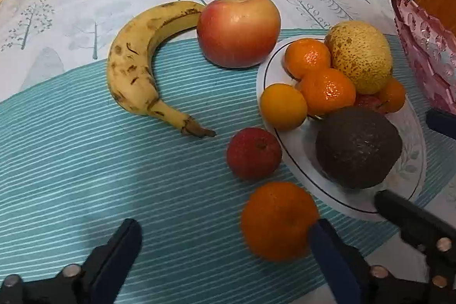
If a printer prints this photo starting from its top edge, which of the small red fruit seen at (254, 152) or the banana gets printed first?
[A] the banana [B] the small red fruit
[A] the banana
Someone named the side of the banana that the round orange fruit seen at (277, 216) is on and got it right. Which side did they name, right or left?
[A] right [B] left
[A] right
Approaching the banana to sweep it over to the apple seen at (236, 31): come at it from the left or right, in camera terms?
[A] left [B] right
[A] left
